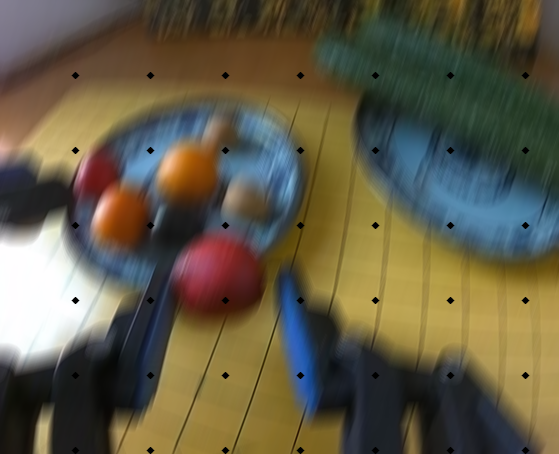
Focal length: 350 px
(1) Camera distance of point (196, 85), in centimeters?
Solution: 28.7 centimeters
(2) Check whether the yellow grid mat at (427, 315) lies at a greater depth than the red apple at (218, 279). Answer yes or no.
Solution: yes
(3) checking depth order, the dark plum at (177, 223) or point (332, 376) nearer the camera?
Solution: point (332, 376)
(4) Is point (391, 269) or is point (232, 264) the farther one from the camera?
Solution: point (391, 269)
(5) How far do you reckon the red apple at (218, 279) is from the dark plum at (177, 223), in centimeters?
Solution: 6.8 centimeters
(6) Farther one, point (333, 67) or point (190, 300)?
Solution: point (333, 67)
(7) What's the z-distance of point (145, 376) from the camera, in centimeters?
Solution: 7.3 centimeters
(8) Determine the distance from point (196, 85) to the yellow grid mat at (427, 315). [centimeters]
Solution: 25.8 centimeters
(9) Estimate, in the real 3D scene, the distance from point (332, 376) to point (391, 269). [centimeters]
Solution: 11.0 centimeters
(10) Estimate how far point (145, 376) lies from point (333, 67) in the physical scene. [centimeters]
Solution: 21.2 centimeters
